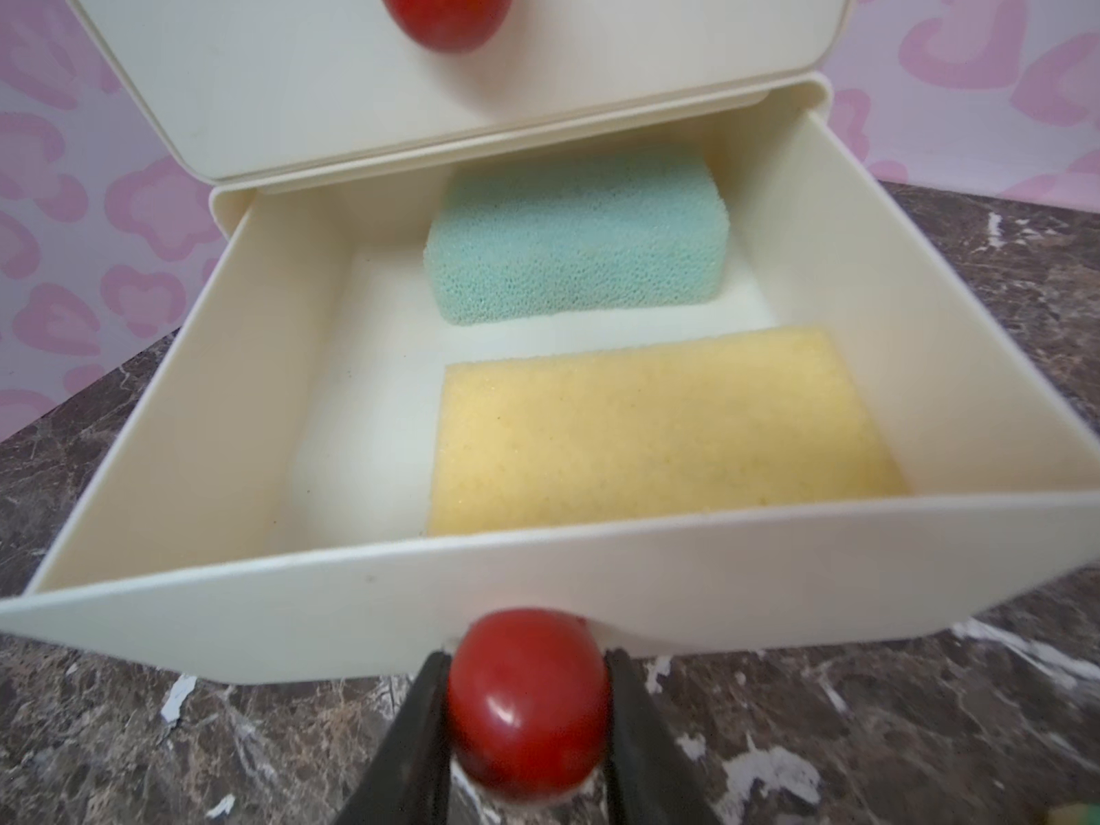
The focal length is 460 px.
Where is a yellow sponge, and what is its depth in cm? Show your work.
Location: (731, 422)
Edges: (437, 447), (864, 409)
Apparent span = sqrt((864 - 437)**2 + (447 - 409)**2) = 429 px
Actual span ~ 12.3 cm
Distance = focal length * actual span / apparent span = 460 * 12.3 / 429 = 13.2 cm
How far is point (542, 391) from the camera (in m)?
0.147
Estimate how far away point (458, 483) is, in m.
0.133
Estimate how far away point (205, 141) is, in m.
0.135
